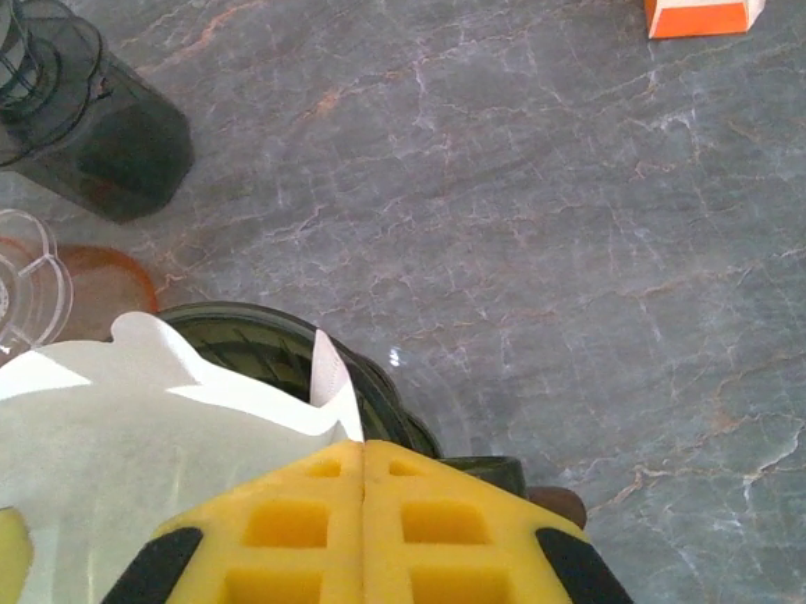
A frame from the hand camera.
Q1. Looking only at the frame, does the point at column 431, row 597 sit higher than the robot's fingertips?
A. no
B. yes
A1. A

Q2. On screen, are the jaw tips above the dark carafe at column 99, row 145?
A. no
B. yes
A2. A

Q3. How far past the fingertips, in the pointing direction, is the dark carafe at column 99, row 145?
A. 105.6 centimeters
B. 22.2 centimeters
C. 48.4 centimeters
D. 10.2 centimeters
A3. B

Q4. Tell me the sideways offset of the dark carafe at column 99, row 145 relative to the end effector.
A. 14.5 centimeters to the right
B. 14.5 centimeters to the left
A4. B

